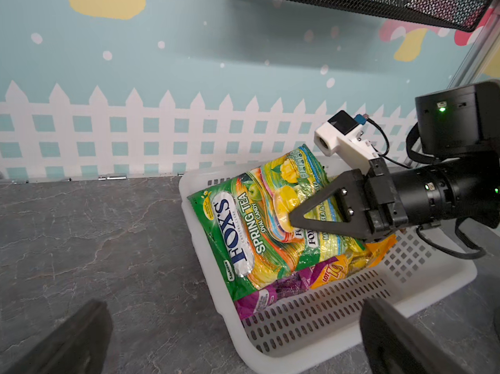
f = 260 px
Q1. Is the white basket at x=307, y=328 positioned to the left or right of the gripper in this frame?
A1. right

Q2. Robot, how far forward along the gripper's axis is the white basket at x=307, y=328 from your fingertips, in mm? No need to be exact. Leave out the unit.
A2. 158

